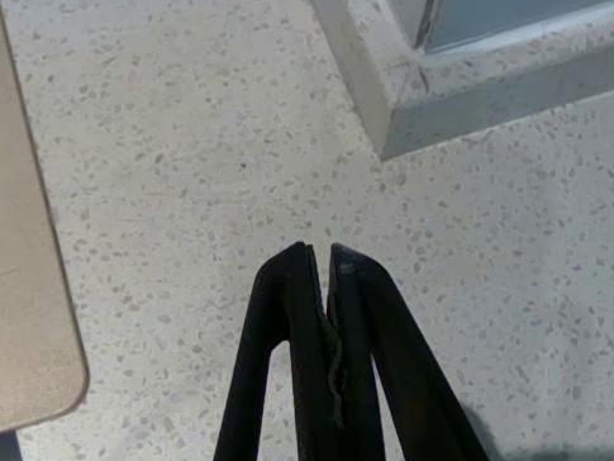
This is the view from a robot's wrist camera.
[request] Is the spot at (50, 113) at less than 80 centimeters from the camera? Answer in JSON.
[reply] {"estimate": true}
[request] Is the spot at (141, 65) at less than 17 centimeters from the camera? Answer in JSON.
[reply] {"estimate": false}
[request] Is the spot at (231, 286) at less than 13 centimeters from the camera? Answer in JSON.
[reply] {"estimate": false}
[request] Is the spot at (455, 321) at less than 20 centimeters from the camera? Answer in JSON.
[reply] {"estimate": false}
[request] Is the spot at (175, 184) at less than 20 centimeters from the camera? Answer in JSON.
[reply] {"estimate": false}
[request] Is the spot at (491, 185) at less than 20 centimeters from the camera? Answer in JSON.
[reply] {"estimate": false}
